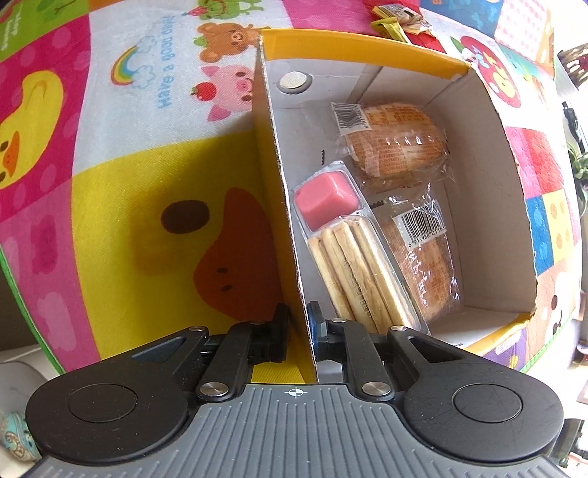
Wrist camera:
How far away from the viewer does the surface at x=444, y=346 sit? No need to be exact. Roughly 8 cm
What depth does the camera see the surface at x=244, y=373 at? No need to be exact. Roughly 7 cm
What's the spatial distance between the surface at x=295, y=116 and the surface at x=504, y=358? No need to be exact. Roughly 31 cm
Range to the surface at x=295, y=116? No need to be exact. Roughly 18 cm
Can you tell how far the surface at x=513, y=319 is from the camera? No need to be exact. Roughly 14 cm
Guess how far the surface at x=375, y=57 is from the lens. No need to be exact. Roughly 13 cm
